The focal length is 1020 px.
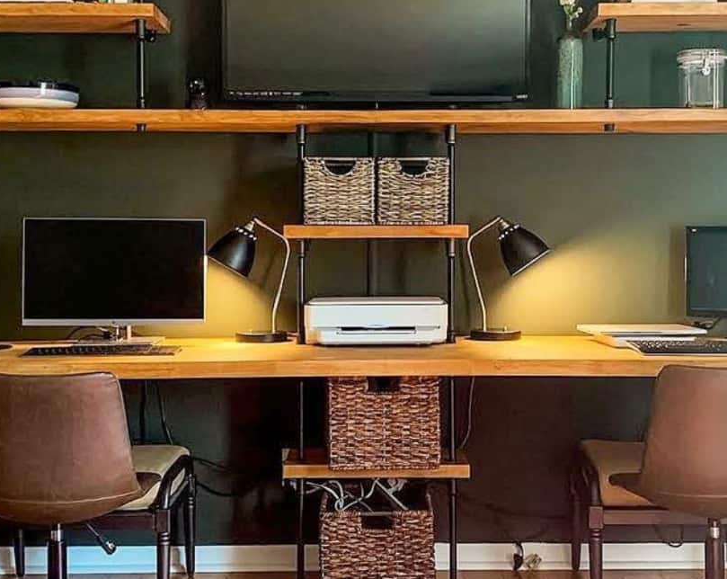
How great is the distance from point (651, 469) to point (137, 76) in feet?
6.41

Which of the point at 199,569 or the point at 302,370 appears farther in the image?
the point at 199,569

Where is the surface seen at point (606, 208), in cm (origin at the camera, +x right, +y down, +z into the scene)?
(82, -27, 342)

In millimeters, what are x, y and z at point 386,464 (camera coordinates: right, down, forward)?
(68, 511, 2986)

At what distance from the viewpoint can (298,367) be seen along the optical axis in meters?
2.80

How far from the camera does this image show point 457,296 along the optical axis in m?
3.44

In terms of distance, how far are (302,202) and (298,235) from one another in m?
0.12

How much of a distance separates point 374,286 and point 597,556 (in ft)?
3.70

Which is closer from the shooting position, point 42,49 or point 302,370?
point 302,370

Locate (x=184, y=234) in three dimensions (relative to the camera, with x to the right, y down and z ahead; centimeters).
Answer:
(-56, -17, 320)

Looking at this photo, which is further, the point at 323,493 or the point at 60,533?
the point at 323,493

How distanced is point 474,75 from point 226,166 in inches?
34.4

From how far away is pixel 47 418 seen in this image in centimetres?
251

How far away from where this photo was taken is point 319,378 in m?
3.40

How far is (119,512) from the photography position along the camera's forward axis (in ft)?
9.27

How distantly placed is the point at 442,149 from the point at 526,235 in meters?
0.43

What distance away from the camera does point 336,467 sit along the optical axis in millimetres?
2985

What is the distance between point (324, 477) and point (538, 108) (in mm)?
1424

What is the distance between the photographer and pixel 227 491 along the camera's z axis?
3.44 m

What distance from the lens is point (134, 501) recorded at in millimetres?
2729

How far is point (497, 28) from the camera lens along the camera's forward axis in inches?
127
